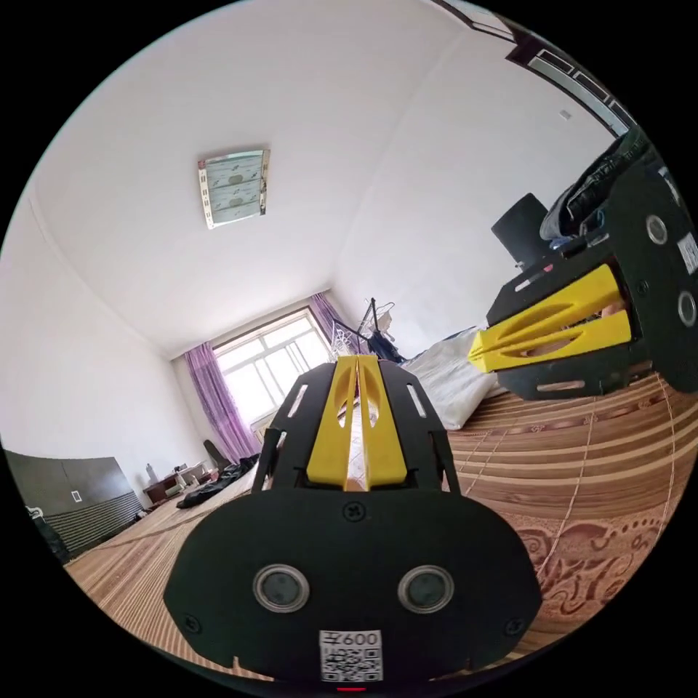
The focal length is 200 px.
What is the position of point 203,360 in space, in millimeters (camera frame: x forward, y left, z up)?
(4163, 3638, -135)

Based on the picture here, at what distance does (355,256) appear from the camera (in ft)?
13.98

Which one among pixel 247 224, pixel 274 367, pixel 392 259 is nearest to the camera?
pixel 247 224

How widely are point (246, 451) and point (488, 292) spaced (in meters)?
5.37

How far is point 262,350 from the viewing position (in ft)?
16.68

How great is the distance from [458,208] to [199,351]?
592.5 centimetres

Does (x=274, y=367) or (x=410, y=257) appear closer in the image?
(x=410, y=257)

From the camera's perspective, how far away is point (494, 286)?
240.4 cm

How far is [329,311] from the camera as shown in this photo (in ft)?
17.60

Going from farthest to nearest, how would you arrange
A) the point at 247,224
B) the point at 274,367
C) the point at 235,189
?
the point at 274,367 > the point at 247,224 > the point at 235,189

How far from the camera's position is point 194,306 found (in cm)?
318.7

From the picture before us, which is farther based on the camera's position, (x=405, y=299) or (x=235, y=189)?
(x=405, y=299)

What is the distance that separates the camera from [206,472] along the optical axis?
86.26 inches

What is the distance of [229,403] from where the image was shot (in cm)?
405.6

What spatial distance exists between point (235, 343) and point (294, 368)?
5.515 ft

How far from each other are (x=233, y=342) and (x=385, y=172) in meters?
4.97

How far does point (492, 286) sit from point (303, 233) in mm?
3295

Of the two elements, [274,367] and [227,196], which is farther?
[274,367]

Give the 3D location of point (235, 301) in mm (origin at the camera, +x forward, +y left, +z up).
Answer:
(3880, 2528, 1155)

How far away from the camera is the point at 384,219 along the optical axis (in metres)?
3.17

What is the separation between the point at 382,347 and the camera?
3.31m

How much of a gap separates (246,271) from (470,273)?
3.82 m

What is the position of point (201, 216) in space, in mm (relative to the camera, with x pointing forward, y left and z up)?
(1885, 2020, 1843)
